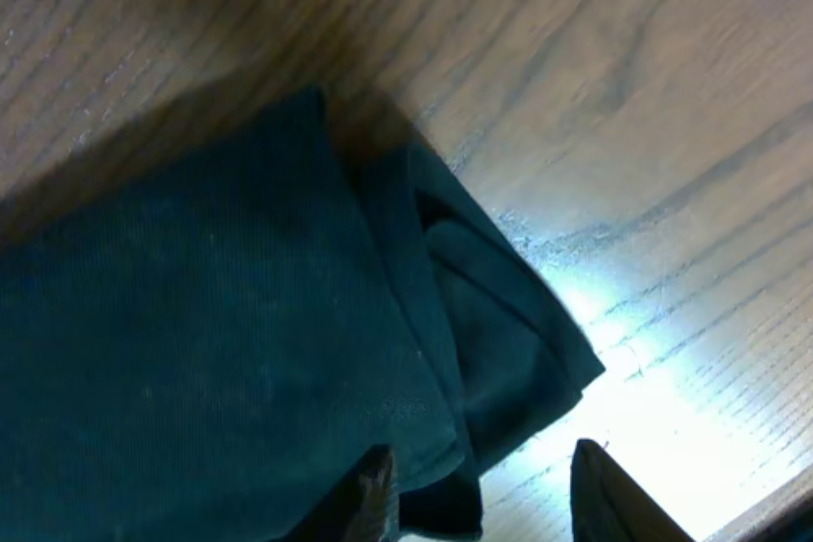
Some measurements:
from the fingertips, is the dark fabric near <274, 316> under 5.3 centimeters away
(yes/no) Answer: no
